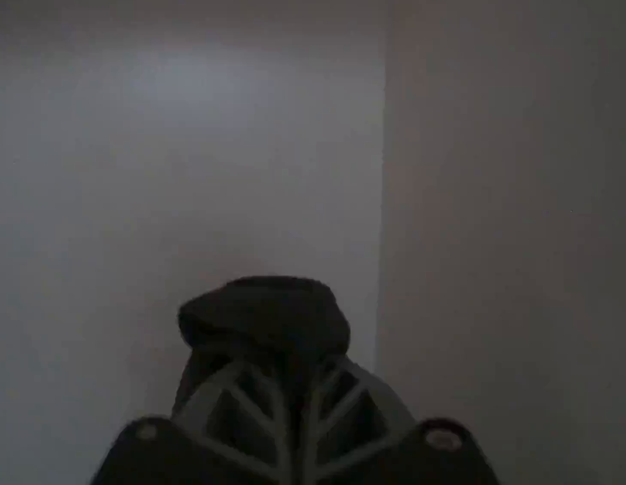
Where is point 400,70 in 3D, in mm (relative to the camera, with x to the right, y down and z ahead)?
(72, -140, 333)

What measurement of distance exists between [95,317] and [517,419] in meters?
0.33

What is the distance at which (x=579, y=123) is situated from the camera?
0.18 metres

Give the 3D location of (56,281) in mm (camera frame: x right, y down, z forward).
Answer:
(-215, 33, 333)

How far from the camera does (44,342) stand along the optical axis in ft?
1.12

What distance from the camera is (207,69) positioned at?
32.2cm

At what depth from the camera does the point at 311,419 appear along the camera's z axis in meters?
0.09

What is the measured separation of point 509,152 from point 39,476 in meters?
0.50

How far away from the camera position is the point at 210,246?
0.36 meters

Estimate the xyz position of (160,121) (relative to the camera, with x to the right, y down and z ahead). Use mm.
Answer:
(-121, -96, 323)

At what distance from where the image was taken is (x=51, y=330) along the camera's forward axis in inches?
13.48

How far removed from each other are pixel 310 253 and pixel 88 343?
21.3cm

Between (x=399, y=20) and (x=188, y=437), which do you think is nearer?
(x=188, y=437)

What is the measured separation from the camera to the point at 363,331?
0.42 metres

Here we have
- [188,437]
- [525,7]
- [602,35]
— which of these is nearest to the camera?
[188,437]

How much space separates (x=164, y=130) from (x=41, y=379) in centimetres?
25.0

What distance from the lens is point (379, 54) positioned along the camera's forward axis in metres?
0.35

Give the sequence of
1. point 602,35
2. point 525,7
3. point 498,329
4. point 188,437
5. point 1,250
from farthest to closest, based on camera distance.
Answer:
point 1,250, point 498,329, point 525,7, point 602,35, point 188,437

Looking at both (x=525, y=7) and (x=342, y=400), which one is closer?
(x=342, y=400)

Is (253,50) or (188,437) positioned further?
(253,50)

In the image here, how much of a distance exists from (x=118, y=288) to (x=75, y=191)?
88 millimetres

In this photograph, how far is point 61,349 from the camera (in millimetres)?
349

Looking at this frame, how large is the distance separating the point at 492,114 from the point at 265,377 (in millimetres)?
209
